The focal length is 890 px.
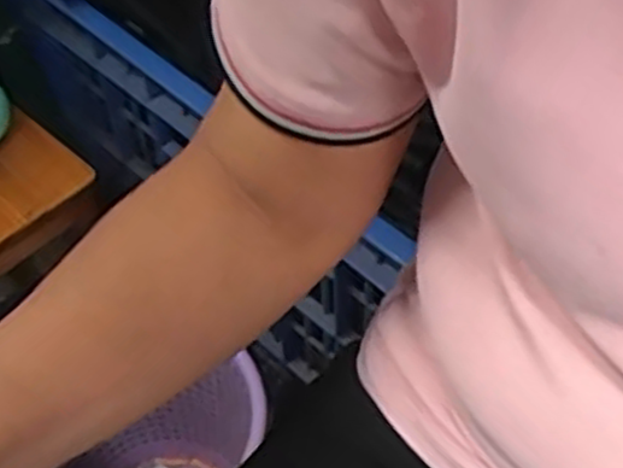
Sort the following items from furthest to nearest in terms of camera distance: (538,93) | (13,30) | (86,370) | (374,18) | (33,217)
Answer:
(13,30), (33,217), (86,370), (374,18), (538,93)

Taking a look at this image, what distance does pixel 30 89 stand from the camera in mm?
947

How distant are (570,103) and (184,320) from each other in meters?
0.18

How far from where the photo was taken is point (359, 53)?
292 millimetres

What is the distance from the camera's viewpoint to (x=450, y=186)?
0.38 m

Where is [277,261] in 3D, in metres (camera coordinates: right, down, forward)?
(-0.014, 0.012, 0.375)

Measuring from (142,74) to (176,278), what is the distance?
58.2cm

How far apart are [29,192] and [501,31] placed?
695 millimetres

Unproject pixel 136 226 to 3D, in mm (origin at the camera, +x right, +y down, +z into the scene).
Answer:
(-72, -3, 368)

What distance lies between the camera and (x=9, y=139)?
852mm

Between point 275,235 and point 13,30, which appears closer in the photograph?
point 275,235

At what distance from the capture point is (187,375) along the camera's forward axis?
364 mm

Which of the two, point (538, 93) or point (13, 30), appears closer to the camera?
point (538, 93)

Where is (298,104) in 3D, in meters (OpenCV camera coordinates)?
(-0.005, -0.044, 0.319)

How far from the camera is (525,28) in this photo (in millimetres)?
217

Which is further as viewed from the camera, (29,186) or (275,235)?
(29,186)

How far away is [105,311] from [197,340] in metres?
0.04

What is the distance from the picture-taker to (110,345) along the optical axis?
33.1 cm

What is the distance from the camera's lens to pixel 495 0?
0.22 m

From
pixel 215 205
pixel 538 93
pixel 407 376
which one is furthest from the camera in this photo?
pixel 407 376

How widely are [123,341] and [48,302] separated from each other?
3.1 cm

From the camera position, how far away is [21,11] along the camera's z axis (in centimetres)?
94.8

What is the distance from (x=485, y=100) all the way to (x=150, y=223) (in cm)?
17.9
